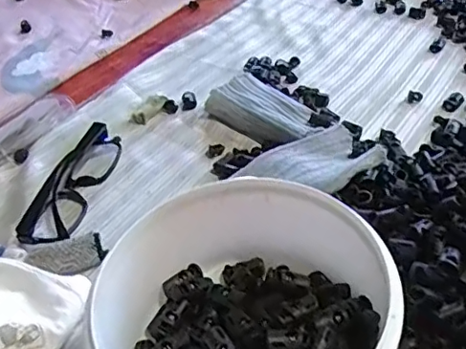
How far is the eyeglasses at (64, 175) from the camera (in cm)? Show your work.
Edge pixels: (104, 123), (25, 244)
True span: about 12.3 cm
Apparent span = sqrt((104 - 25)^2 + (244 - 123)^2) = 145 px
Focal length: about 550 px
Distance = focal length * true span / apparent span = 550 * 12.3 / 145 = 46.7 cm
